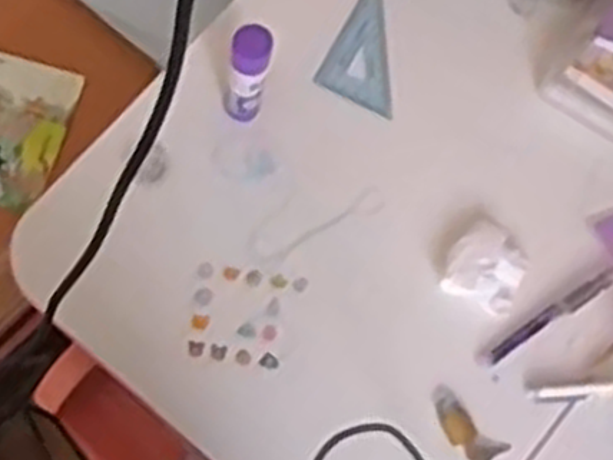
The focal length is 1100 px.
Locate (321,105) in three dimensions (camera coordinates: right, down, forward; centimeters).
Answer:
(1.2, -10.1, 89.9)

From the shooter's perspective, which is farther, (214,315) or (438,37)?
(438,37)

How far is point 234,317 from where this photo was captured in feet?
2.753

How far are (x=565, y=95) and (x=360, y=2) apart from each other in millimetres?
181

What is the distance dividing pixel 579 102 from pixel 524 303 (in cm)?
16.8

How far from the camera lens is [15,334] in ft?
3.293

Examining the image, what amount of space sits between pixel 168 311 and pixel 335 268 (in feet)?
0.436

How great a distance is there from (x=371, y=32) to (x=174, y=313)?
0.946ft

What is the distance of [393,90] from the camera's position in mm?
907

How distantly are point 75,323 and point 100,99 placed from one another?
1.014 feet

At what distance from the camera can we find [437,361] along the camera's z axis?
0.843 metres

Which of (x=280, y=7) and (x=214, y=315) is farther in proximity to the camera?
(x=280, y=7)

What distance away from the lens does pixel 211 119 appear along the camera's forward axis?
0.876 meters

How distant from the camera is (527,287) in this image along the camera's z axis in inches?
34.28

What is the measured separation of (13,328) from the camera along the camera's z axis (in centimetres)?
99.6

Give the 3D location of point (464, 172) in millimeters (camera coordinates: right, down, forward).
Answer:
(123, -46, 890)

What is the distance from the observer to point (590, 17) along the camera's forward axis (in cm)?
93.3

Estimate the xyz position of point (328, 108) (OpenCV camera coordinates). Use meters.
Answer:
(0.017, -0.099, 0.899)

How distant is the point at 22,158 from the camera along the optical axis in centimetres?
102.9

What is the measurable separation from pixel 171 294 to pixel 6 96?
33.2cm
